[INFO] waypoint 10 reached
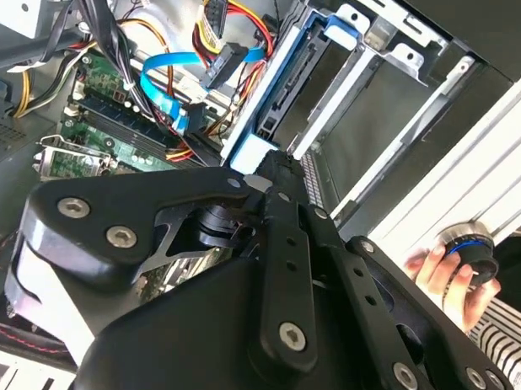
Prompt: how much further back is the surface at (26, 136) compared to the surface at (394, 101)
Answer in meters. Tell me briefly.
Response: Just about 0.069 meters.

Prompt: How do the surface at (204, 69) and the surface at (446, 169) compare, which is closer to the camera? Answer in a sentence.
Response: The surface at (204, 69) is closest.

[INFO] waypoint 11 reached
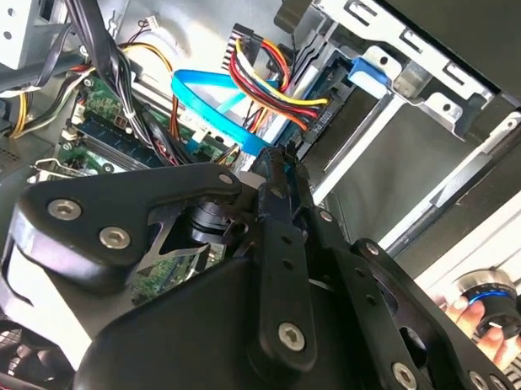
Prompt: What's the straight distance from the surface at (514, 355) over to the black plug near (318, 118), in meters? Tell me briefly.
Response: Estimated: 0.415 meters.

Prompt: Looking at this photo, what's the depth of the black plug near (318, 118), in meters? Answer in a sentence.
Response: I'd say 0.148 meters.

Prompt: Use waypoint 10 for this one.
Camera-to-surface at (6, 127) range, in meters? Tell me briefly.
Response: Estimated at 0.313 meters.

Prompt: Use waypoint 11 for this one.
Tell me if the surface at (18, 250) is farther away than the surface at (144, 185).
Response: no

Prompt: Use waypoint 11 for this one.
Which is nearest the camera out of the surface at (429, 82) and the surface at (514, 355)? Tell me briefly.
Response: Looks like the surface at (429, 82).

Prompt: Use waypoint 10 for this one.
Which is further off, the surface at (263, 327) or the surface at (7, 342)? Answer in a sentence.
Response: The surface at (7, 342) sits farther back.

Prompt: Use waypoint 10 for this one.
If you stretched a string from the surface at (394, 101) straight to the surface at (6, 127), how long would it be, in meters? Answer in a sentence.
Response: The distance is about 0.349 meters.

